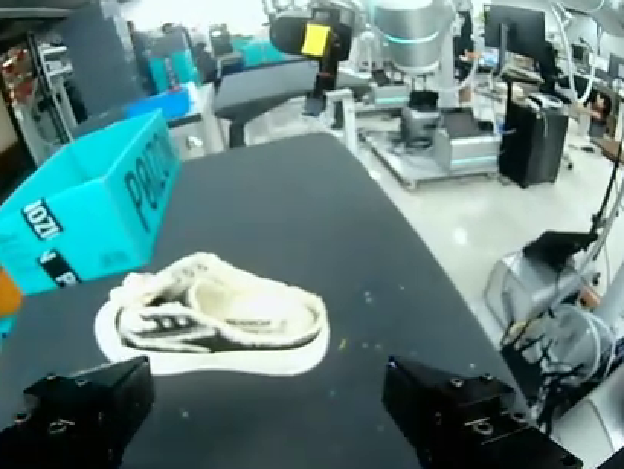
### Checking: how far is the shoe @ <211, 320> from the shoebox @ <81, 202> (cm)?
27.8 cm.

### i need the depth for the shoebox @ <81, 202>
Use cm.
35.3 cm.

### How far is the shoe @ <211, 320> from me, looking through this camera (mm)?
242 mm.

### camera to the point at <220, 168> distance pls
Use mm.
697 mm.

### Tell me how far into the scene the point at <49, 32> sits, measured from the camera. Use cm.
265.3 cm.

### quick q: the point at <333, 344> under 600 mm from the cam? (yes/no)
Yes.

